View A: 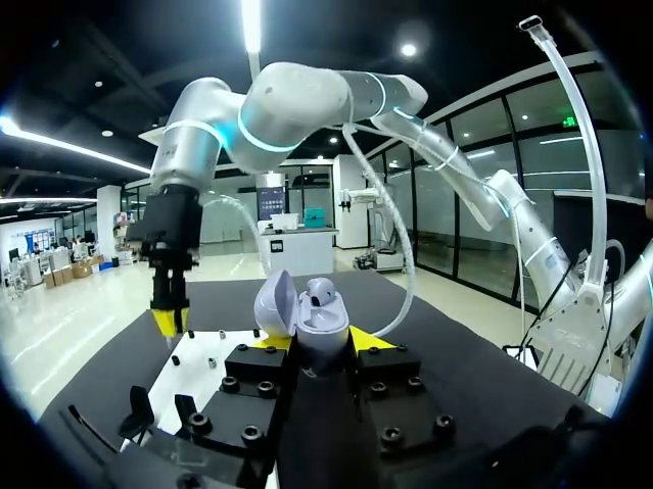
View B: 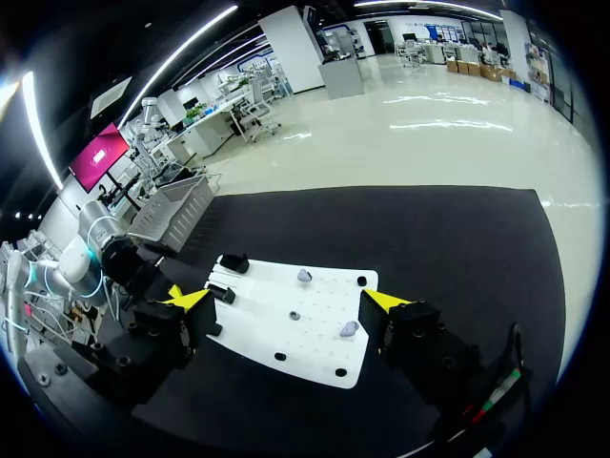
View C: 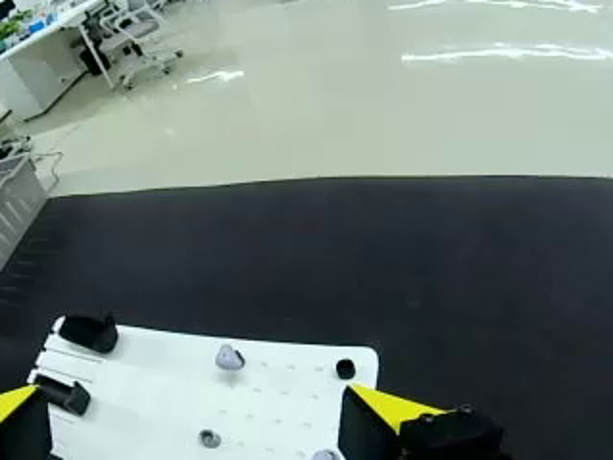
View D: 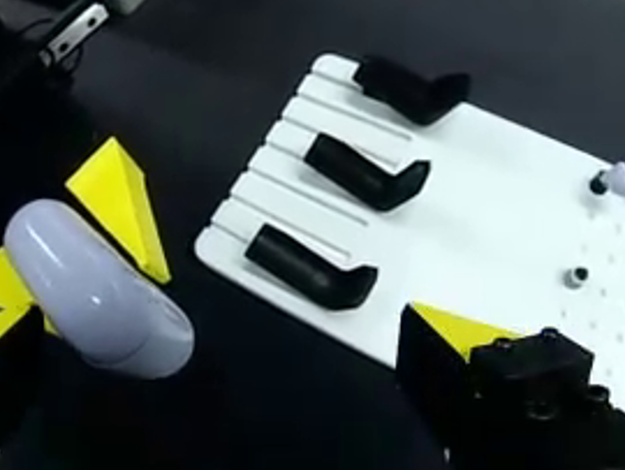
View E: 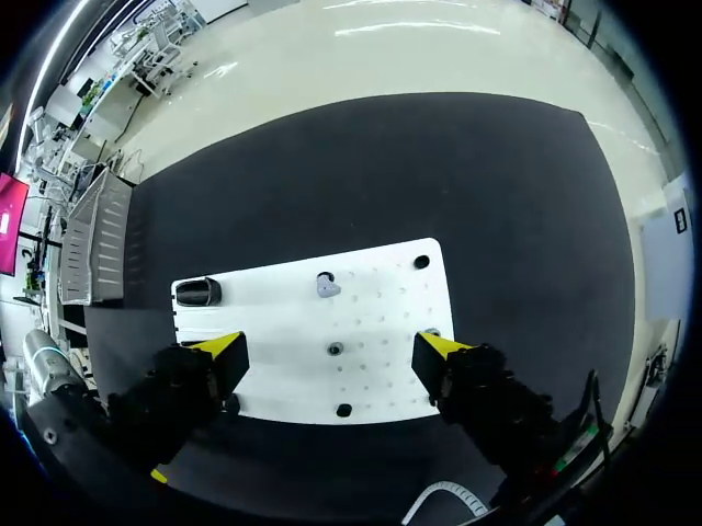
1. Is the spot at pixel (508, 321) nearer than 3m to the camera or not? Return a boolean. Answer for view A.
true
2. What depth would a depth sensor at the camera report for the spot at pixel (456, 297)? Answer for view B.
0.18m
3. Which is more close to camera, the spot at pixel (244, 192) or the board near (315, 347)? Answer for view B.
the board near (315, 347)
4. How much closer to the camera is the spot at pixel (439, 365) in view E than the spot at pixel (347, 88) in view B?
3.01m
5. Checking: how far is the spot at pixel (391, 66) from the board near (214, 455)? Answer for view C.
2.28m
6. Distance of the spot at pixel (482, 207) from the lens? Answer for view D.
0.26m
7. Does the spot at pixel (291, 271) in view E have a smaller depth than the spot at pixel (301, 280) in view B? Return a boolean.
true
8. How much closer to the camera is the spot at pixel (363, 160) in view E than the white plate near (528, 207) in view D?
0.04m
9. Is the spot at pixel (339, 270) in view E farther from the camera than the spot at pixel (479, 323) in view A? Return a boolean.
false
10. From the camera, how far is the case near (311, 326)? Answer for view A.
0.11m
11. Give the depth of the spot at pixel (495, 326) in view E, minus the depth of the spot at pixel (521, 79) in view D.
-0.13m
